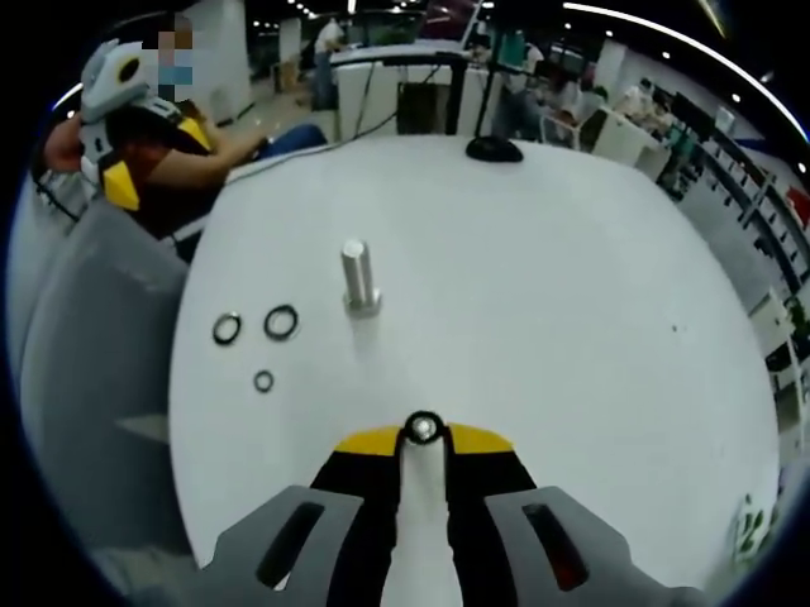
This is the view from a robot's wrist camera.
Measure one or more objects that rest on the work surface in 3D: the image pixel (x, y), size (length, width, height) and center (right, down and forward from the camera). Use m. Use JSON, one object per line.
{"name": "silver metal bolt", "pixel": [361, 297], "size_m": [0.027, 0.016, 0.067], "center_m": [-0.035, -0.016, 0.200]}

